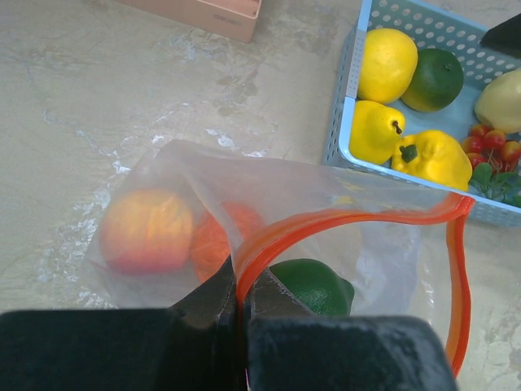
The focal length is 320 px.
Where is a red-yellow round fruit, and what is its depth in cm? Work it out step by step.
Pixel: (147, 227)
Edges: (146, 189), (146, 273)
Size in pixels = 273 - 189 = 84 px
Real size: about 7.8 cm
Distance from the camera = focal length * real size / size in pixels = 320 * 7.8 / 84 = 29.7 cm
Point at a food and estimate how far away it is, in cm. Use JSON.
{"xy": [436, 83], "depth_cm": 36.7}
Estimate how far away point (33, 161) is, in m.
0.309
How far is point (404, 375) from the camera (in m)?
0.029
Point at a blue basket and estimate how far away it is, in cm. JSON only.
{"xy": [433, 28], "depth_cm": 36.8}
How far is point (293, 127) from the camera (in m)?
0.377
